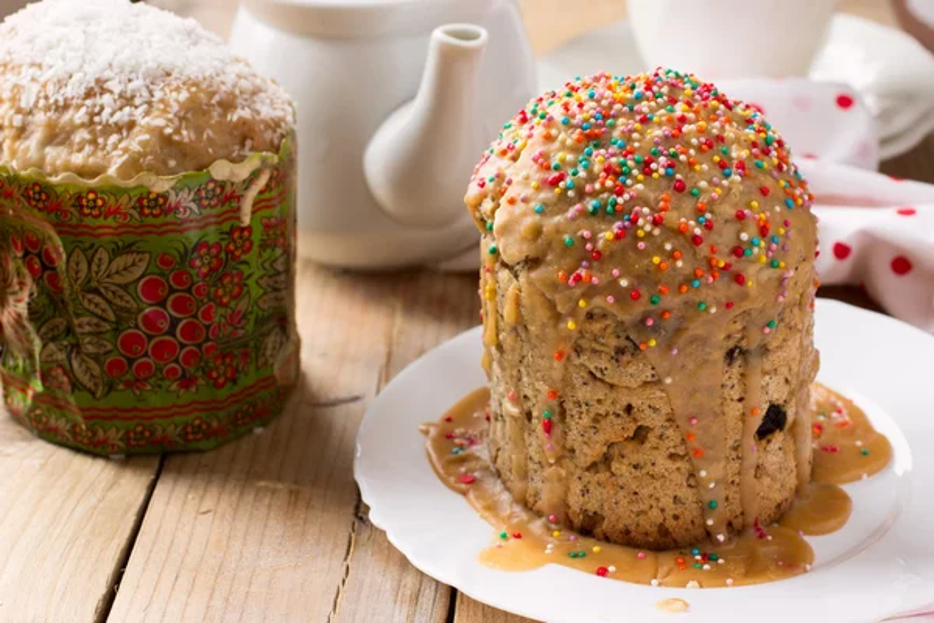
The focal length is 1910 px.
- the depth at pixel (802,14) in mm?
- 715 mm
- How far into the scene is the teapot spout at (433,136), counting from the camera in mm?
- 599 mm
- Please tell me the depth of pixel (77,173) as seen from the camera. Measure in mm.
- 529 mm
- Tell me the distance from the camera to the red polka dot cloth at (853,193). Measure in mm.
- 665 mm
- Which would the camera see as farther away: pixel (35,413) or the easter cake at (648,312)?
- pixel (35,413)
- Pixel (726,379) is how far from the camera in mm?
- 502 mm
